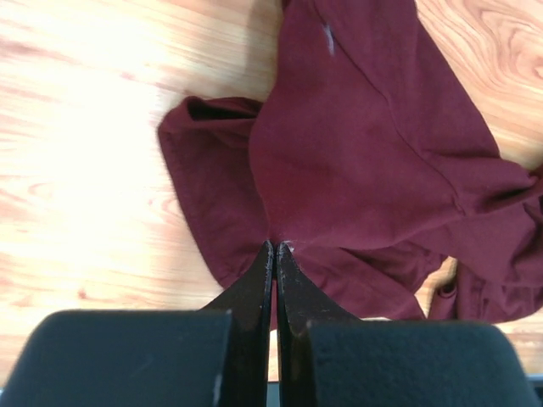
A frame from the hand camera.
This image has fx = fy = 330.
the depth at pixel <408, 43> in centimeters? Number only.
24.3
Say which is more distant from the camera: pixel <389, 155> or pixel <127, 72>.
pixel <389, 155>
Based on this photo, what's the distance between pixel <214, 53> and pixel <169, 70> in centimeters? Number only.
3.1
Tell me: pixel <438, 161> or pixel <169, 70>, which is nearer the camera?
pixel <169, 70>
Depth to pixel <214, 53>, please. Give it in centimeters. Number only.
21.6
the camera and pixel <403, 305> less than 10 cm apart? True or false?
false
